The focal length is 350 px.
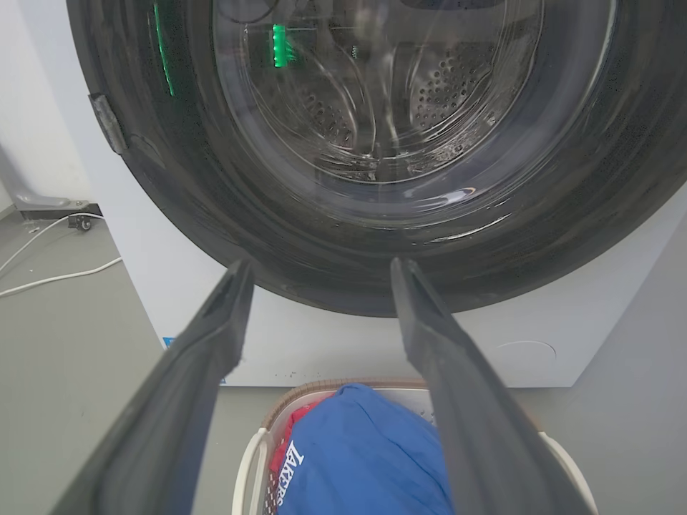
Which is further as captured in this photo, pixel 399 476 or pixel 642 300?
pixel 642 300

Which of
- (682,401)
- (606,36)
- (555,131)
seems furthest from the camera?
(682,401)

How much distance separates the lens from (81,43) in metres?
0.232

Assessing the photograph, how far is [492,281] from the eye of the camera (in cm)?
34.8

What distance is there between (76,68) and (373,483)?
0.454 m

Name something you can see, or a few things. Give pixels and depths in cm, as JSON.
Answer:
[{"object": "washing machine door", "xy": [217, 178], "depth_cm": 30.6}]

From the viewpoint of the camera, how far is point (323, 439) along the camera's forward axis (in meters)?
0.368

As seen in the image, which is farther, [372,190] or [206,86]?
[372,190]

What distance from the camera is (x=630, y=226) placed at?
309 mm

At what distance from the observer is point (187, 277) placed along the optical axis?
1.316 ft

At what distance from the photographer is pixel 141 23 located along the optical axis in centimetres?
23.3

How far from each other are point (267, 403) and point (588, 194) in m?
0.496

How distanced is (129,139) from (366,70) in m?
0.211

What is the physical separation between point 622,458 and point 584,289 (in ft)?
0.889

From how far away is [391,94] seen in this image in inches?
12.83

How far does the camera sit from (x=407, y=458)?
36.8 cm

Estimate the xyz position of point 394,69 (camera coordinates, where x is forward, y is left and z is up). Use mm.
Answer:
(313, -46, 170)

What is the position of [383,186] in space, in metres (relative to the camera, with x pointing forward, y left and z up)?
(0.375, -0.043, 0.076)
